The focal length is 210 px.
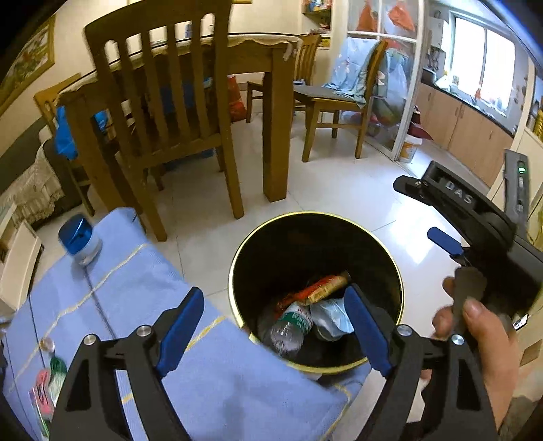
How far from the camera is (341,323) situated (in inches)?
12.68

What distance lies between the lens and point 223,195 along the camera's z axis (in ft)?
3.401

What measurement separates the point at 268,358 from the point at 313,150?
1440 millimetres

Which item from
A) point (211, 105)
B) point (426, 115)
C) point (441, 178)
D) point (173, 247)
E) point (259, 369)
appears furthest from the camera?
point (426, 115)

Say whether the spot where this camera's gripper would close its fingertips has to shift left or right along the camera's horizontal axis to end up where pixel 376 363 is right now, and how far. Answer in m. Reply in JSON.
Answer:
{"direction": "right", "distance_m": 0.042}

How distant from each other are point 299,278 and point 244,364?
0.279 m

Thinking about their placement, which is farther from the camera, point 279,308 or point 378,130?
point 378,130

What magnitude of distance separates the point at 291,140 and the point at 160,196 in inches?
40.41

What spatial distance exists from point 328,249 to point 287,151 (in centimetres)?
59.2

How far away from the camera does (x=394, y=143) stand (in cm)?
133.0

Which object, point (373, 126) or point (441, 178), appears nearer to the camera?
point (441, 178)

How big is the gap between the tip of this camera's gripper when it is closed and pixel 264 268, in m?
0.225

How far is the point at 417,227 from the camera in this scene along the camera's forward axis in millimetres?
930

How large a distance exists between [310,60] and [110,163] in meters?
1.578

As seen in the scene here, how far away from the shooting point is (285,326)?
0.317 meters

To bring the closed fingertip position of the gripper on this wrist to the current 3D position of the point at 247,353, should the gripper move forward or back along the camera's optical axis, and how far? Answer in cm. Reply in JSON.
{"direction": "forward", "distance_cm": 4.2}

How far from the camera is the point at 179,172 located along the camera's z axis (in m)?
1.207

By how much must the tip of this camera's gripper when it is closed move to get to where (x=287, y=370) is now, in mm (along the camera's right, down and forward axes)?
(14, 92, 33)

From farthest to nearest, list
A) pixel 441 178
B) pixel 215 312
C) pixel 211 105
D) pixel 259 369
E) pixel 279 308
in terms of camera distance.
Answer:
pixel 211 105, pixel 279 308, pixel 215 312, pixel 259 369, pixel 441 178

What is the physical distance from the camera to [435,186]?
0.109 metres

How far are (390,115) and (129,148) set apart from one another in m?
1.696

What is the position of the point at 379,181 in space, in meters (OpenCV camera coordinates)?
(0.680, -0.332, 1.172)

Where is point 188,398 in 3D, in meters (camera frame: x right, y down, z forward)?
(-0.078, 0.151, 0.136)

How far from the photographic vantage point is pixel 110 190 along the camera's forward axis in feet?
1.964

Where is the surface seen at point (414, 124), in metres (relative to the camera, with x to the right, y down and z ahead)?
(1.066, -0.826, 1.133)

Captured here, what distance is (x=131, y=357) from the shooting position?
0.167ft

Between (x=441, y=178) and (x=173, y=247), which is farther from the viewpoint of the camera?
(x=173, y=247)
